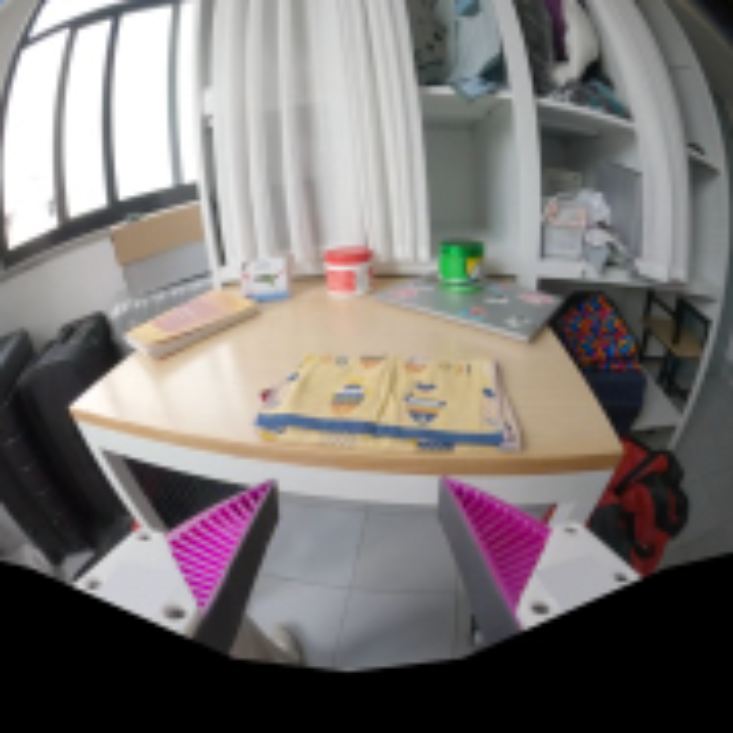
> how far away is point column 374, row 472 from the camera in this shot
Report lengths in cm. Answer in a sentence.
Relative to the camera, point column 374, row 472 sits at a depth of 34.0 centimeters.
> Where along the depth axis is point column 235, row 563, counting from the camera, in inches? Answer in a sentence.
From the lens, point column 235, row 563 is about 3.6 inches away.
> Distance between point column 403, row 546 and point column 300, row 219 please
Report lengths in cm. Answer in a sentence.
Point column 300, row 219 lies at a distance from point column 403, row 546 of about 93.6 centimeters.
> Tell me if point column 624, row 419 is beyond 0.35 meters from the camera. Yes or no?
Yes
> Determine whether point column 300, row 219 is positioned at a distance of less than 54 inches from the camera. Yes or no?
Yes
